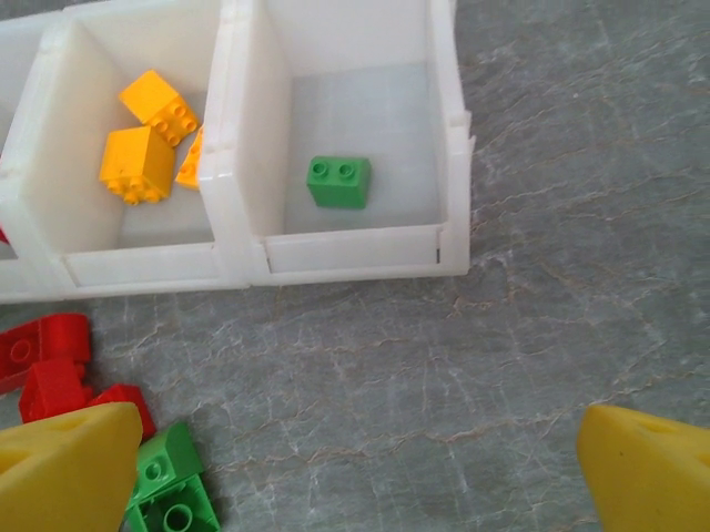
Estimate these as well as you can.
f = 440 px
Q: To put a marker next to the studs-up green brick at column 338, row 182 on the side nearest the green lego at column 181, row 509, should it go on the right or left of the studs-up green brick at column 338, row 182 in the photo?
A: Left.
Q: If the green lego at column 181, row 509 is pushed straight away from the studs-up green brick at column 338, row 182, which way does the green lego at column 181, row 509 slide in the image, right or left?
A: Left.
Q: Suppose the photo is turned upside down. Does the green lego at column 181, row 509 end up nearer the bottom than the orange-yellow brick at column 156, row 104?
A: No.
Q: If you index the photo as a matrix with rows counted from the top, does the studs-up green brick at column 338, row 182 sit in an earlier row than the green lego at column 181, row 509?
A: Yes.
